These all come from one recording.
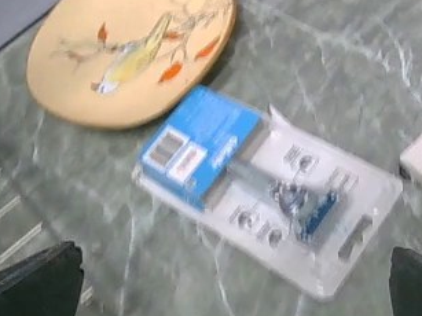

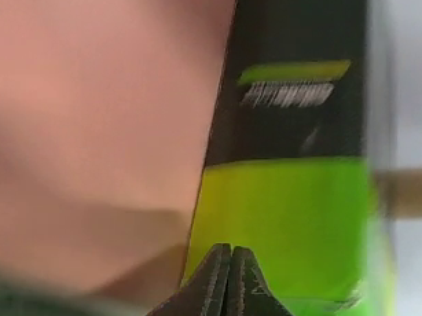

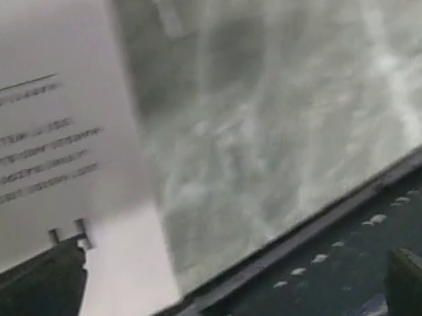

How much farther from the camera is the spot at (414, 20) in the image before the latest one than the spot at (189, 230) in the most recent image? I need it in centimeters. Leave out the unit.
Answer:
21.1
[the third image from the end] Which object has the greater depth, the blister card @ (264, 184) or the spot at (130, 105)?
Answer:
spot at (130, 105)
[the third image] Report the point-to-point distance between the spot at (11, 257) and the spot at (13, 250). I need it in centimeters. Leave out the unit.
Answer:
0.2
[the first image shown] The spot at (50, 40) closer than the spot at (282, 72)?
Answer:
No
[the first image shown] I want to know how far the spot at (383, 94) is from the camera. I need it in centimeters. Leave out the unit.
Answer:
41.8
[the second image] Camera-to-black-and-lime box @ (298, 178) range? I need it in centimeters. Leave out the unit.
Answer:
17.9
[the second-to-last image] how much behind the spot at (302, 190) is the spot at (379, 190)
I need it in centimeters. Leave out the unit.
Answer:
3.3
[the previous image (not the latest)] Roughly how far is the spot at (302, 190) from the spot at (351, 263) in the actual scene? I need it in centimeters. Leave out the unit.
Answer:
3.0
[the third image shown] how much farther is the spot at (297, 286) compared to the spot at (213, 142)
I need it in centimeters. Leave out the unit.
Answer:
5.9
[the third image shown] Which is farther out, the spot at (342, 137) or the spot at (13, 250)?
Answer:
spot at (342, 137)
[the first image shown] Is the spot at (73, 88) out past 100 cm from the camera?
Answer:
No
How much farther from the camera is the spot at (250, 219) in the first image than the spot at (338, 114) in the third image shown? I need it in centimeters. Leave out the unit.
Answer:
16.1
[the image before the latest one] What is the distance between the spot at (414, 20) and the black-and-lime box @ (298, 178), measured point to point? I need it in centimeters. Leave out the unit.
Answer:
31.7
